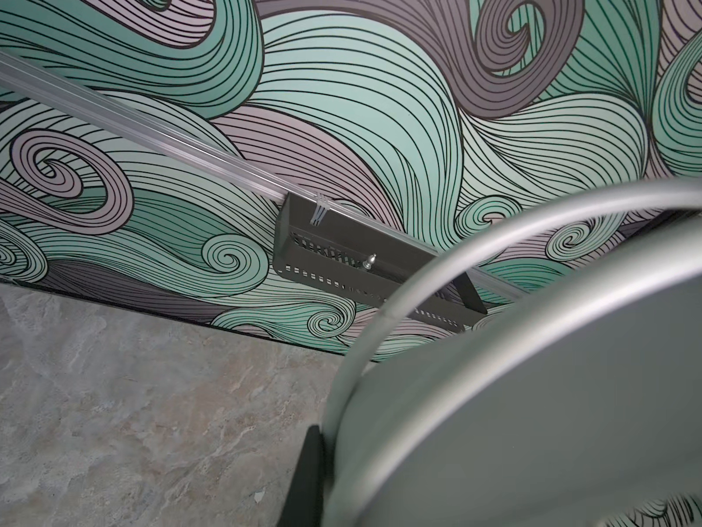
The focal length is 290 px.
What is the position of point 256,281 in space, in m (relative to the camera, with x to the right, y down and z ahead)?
(-0.214, 0.039, 0.647)

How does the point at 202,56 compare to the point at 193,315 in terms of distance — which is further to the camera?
the point at 193,315

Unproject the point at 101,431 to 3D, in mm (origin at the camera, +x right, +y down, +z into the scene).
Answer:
(-414, 260, 448)

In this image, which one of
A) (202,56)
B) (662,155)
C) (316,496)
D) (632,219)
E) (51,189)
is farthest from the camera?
(632,219)

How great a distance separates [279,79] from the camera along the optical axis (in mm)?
410

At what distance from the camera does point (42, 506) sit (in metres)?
0.36

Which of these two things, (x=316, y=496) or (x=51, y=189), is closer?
(x=316, y=496)

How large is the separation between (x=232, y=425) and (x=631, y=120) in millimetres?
870

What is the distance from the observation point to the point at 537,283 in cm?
77.8

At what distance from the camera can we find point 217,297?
656 millimetres

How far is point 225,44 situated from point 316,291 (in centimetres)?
46.8

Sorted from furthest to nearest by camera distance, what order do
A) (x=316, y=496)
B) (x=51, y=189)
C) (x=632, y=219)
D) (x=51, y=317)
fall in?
(x=632, y=219), (x=51, y=317), (x=51, y=189), (x=316, y=496)

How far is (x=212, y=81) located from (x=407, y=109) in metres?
0.28

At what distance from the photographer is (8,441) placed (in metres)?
0.39

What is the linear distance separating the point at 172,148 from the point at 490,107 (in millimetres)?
483

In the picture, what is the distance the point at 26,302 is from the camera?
0.50 m

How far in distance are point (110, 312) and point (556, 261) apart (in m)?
0.99

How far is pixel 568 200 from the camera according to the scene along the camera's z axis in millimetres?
64

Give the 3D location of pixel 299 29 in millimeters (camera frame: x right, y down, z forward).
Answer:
(-67, -278, 379)

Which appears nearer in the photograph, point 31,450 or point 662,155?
point 31,450

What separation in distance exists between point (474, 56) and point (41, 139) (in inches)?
24.95

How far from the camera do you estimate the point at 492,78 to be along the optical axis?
455 millimetres

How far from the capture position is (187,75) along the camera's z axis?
1.267 feet
